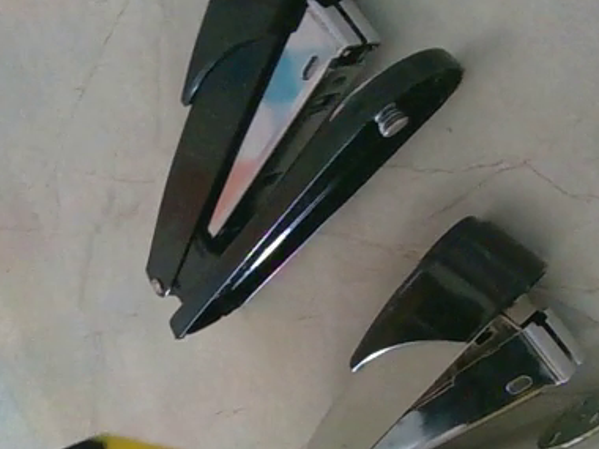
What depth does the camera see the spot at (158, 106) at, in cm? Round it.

25 centimetres

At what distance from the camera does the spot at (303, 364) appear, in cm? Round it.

25 centimetres

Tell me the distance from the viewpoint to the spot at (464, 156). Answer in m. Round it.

0.17 metres

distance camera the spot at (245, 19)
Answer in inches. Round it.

7 inches

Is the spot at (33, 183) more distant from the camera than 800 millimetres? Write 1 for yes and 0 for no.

0

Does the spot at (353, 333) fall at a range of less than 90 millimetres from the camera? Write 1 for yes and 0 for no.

0

